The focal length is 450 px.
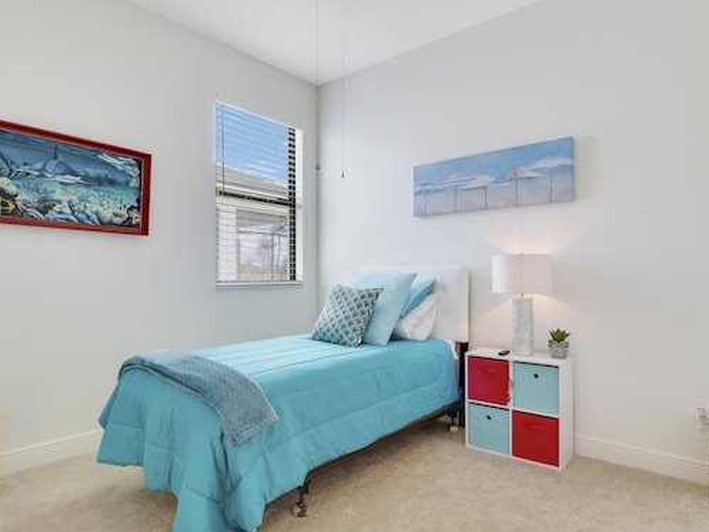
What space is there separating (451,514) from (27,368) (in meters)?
2.42

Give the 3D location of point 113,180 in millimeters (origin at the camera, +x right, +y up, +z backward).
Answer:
(-1532, 542, -2929)

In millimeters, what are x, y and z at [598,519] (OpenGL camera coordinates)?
(1068, -1111, -1924)

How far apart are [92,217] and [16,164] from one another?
0.45 meters

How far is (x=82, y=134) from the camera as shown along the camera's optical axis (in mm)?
2806

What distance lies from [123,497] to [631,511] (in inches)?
93.7

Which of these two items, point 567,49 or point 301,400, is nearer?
point 301,400

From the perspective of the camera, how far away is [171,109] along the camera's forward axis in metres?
3.24

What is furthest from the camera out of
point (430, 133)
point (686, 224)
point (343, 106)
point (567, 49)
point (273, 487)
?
point (343, 106)

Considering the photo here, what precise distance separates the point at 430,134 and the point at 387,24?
0.82 m

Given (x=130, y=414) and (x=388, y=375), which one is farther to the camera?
(x=388, y=375)

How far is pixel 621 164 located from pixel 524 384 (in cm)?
139

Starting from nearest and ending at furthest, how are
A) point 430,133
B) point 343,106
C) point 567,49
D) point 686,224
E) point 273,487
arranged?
point 273,487 < point 686,224 < point 567,49 < point 430,133 < point 343,106

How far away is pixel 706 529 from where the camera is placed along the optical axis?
72.2 inches

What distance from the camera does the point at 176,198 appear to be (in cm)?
328

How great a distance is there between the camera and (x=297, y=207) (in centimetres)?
419

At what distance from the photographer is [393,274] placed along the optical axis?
126 inches

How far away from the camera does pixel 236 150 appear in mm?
3688

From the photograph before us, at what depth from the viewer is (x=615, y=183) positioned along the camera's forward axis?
2626 mm

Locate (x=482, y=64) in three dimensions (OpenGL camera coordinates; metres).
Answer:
(0.91, 1.41, -3.21)

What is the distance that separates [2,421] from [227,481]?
1.63 m

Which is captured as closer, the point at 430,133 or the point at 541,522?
the point at 541,522

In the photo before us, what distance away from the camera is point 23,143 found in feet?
8.43
